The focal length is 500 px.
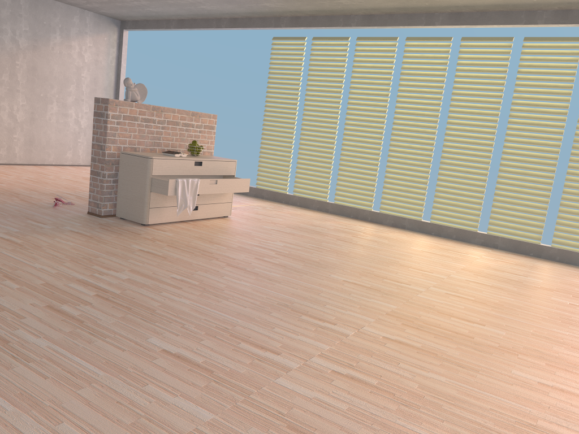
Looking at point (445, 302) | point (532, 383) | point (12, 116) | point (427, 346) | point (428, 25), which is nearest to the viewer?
point (532, 383)

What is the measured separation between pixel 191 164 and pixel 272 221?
45.5 inches

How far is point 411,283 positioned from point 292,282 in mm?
924

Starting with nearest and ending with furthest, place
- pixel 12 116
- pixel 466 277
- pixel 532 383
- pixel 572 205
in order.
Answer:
pixel 532 383 < pixel 466 277 < pixel 572 205 < pixel 12 116

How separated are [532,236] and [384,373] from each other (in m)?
3.82

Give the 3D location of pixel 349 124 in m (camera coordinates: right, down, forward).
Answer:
(0.76, -1.17, 6.30)

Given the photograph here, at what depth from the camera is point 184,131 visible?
5158 mm

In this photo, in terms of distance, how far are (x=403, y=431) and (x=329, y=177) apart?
4.97 metres

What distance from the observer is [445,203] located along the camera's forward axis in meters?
5.72

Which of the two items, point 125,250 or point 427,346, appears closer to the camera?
point 427,346

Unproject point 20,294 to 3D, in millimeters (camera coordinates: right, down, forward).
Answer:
(-1337, 386, 2489)

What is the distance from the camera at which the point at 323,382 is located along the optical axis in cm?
197

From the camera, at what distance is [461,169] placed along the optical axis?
5.61 metres

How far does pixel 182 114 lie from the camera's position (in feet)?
16.7

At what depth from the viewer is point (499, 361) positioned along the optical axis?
2401 mm

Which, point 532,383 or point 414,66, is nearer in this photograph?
point 532,383

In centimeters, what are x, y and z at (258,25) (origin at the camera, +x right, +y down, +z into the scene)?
(-43, -265, 692)

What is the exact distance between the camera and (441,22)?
5574 millimetres

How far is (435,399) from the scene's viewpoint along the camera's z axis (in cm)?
195

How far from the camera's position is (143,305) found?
2550 millimetres

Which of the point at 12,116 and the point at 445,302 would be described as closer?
the point at 445,302

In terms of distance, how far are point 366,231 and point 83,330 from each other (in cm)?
375

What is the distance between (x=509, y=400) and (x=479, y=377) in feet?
0.61
